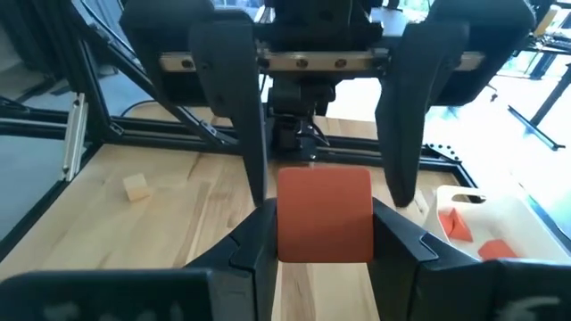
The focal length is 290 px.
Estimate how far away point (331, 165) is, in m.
0.605
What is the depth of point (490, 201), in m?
0.475
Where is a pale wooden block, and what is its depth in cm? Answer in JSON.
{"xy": [137, 190], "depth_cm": 46.1}
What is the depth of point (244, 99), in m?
0.136
